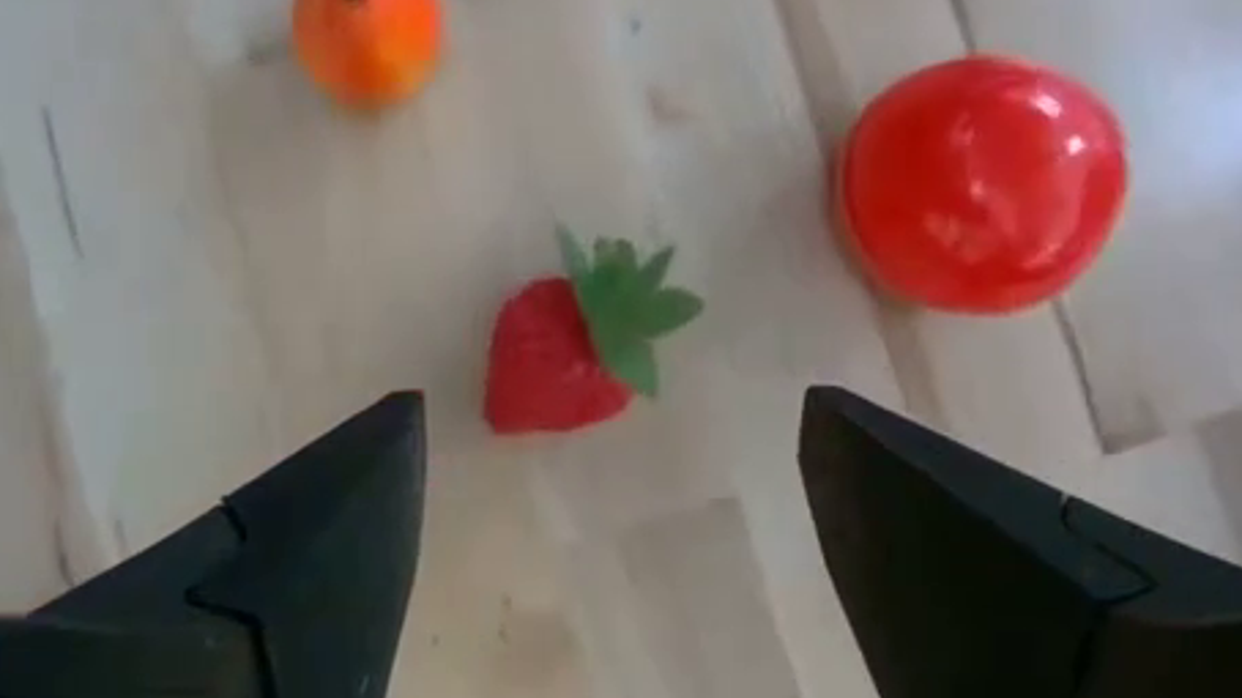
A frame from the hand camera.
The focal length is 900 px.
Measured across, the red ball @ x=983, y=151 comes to 5 centimeters.
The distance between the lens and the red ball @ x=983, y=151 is 17 centimeters.
